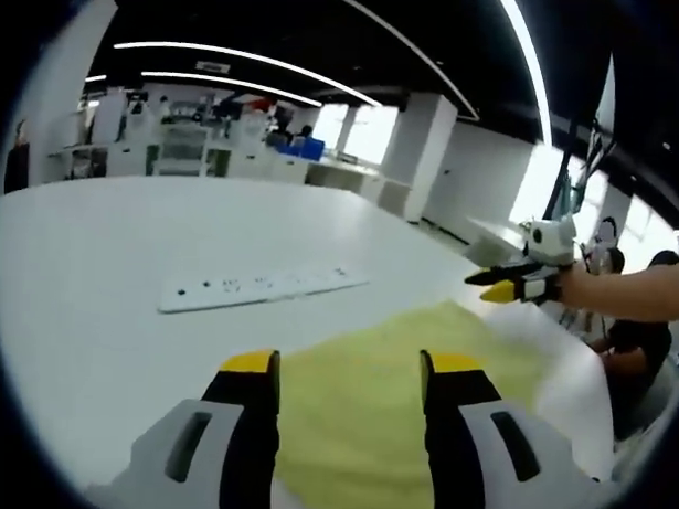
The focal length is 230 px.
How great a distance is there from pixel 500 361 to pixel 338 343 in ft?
0.75

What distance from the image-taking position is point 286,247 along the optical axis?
38.2 centimetres

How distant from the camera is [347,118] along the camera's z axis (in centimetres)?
557.6

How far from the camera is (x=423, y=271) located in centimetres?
46.0

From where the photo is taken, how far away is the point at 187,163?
149.6 cm

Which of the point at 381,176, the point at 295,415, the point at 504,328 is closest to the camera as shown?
the point at 295,415

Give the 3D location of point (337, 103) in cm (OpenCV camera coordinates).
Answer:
(-10.6, -428.9, 567.5)

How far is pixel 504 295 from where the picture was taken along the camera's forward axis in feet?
0.81

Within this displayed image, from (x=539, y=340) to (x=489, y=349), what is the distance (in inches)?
7.64

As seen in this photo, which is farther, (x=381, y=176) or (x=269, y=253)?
(x=381, y=176)

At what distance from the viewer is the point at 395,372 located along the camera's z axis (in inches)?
7.89

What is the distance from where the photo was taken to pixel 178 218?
1.161 ft

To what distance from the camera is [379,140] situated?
4902mm

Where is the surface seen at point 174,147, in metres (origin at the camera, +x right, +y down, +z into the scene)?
(-1.304, -0.833, 1.365)

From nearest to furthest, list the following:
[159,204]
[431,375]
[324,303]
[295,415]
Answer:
[431,375], [295,415], [324,303], [159,204]

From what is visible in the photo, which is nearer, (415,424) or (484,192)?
(415,424)

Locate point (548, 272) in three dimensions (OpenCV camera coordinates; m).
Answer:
(0.294, 0.025, 0.233)

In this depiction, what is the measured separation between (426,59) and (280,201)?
320.7 centimetres

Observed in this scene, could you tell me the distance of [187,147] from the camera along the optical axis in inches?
56.22

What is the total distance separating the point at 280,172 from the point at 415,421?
2245 millimetres

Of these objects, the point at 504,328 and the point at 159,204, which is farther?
the point at 159,204

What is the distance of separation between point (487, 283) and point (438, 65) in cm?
356.9

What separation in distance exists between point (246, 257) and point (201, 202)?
251mm
